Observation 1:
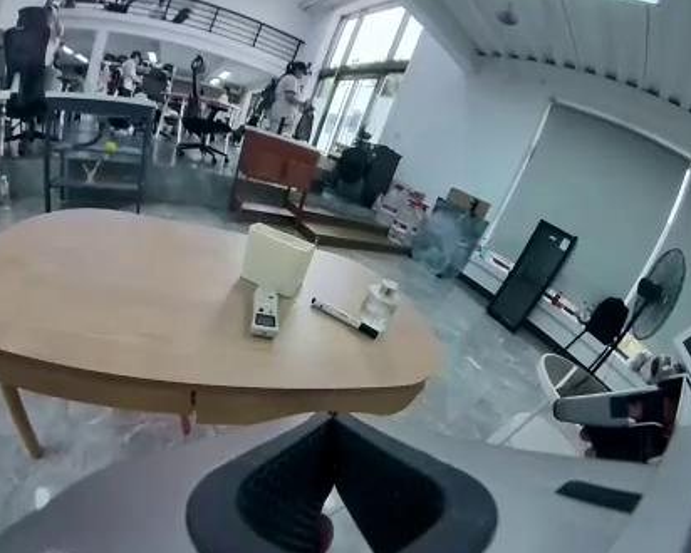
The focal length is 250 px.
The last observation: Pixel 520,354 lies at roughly 1.88 m from the camera.
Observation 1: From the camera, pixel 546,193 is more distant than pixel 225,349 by 2.21 m.
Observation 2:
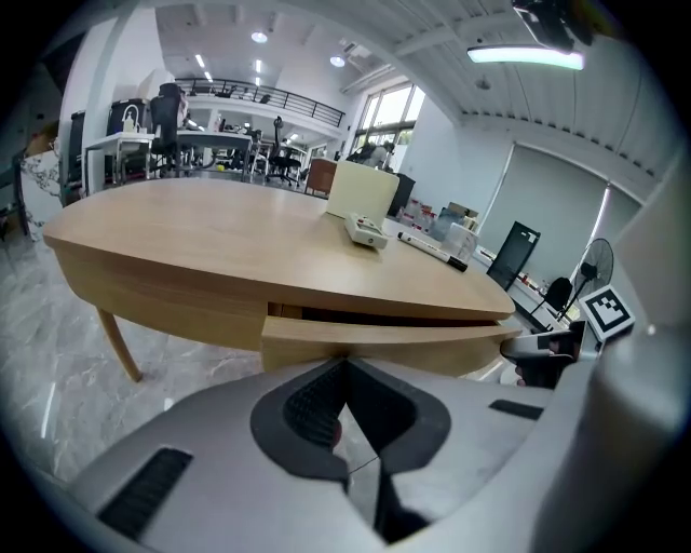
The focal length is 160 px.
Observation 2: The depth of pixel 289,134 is 5.26 m.
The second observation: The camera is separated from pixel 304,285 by 0.10 m.
